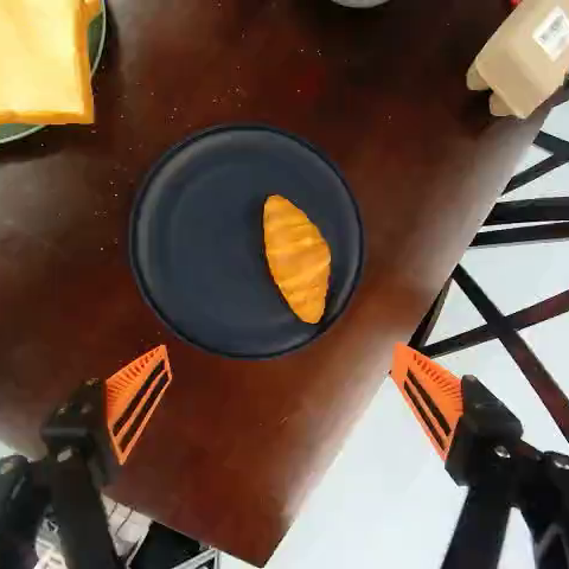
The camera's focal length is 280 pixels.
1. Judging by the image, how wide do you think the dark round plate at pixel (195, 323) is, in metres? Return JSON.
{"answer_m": 0.257}
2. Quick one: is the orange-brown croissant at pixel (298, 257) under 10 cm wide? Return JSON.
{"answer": true}
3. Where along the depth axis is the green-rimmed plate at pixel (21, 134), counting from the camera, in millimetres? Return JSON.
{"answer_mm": 271}
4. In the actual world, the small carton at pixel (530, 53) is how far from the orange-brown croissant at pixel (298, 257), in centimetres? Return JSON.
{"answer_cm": 34.3}
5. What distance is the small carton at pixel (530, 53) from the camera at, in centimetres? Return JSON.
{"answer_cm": 29.6}
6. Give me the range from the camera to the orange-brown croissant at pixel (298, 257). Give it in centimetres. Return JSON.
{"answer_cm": 29.0}
